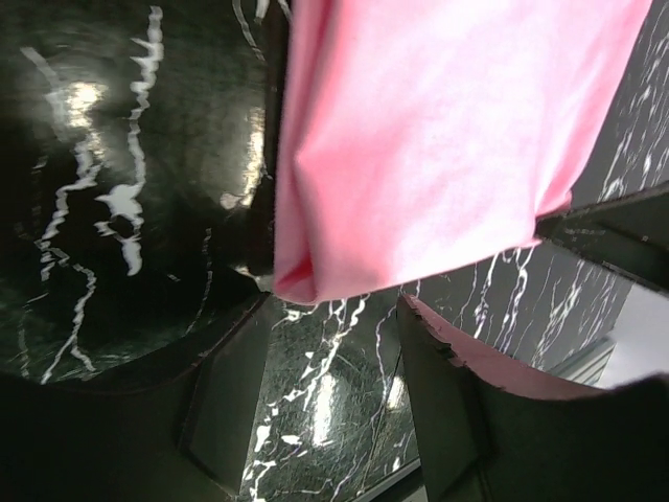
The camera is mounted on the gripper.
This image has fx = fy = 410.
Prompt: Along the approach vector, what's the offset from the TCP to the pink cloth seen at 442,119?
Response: 5.9 centimetres

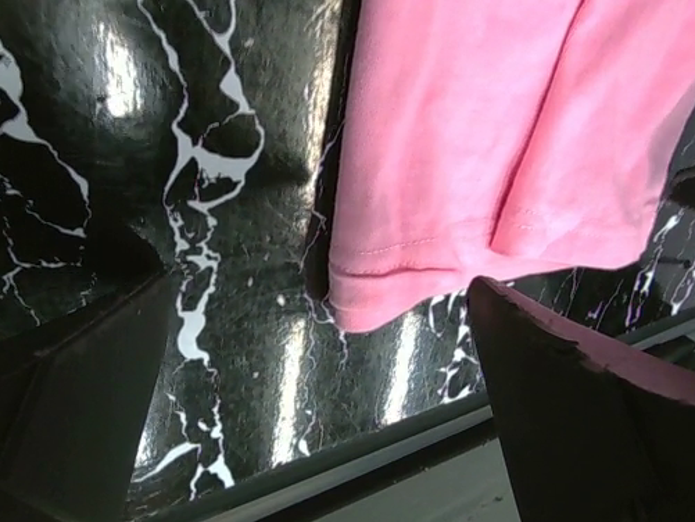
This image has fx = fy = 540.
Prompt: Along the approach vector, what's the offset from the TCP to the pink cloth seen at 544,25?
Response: 8.8 centimetres

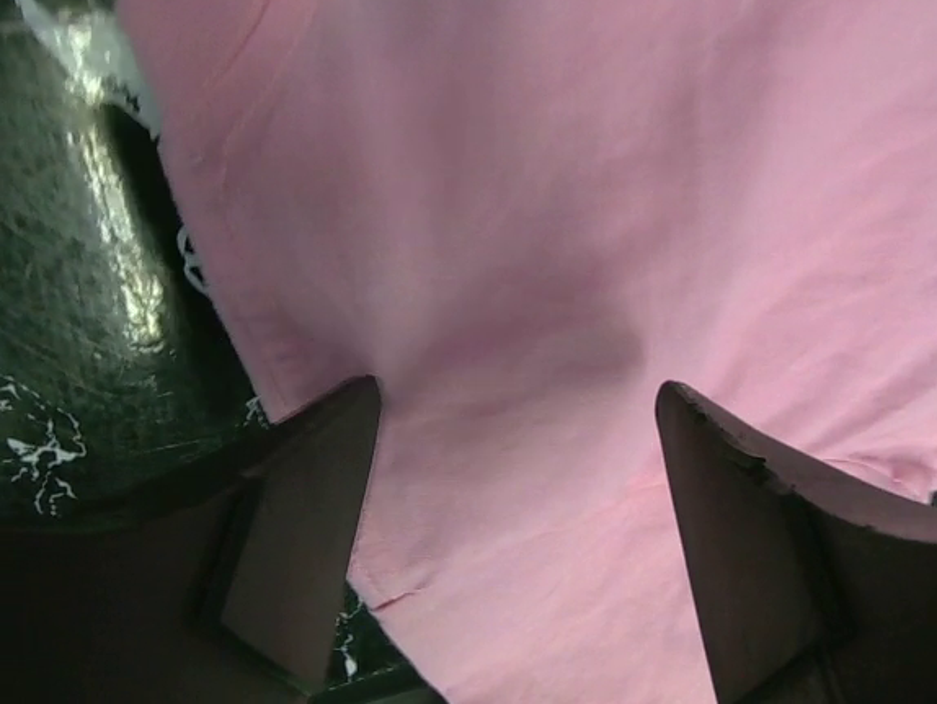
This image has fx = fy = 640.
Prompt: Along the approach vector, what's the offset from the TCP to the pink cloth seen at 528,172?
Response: 3.6 centimetres

